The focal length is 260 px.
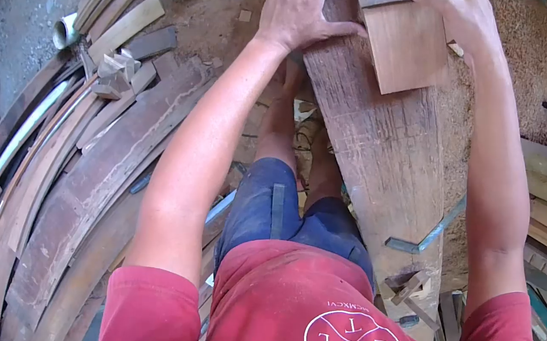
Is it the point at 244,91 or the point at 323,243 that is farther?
the point at 323,243

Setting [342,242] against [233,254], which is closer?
[233,254]

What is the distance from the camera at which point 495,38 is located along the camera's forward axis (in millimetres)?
184

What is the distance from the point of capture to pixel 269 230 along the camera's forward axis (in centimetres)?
53.2

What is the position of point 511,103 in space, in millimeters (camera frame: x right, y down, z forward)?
(255, -77, 194)

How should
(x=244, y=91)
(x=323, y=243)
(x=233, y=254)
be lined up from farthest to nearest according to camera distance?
(x=323, y=243) → (x=233, y=254) → (x=244, y=91)

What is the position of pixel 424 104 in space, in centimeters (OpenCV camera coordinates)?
(24.6, -11.2, 37.5)

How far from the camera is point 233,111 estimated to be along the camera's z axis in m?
0.306

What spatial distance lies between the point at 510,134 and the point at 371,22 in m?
0.228

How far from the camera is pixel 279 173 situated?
62.2 centimetres

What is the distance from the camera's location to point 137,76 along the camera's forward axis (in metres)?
1.124

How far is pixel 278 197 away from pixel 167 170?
1.084 ft

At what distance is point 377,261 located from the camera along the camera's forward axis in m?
0.617

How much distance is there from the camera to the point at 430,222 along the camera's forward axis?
1.713ft

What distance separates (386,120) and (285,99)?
1.745 ft

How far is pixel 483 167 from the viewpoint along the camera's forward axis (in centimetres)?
23.3

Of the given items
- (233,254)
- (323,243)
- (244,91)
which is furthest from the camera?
(323,243)

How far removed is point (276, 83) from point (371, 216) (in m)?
0.803

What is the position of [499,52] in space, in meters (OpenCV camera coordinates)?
(0.235, -0.133, 0.184)

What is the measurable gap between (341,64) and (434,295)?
81.4cm

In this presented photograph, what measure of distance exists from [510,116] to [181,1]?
1.210m

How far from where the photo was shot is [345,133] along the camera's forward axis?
439 millimetres
